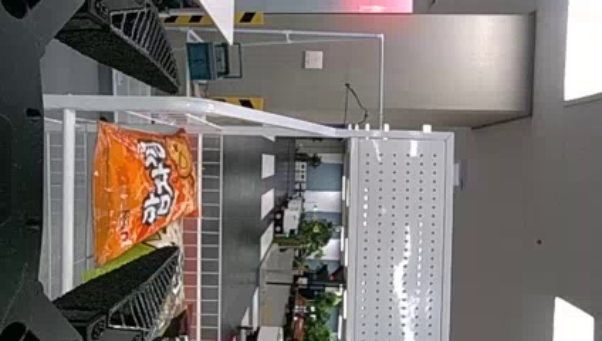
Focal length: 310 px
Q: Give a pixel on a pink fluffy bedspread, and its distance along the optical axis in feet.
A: Not in the image
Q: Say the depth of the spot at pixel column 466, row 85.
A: 6.9 feet
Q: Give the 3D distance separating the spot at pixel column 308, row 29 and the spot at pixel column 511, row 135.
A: 5.6 feet
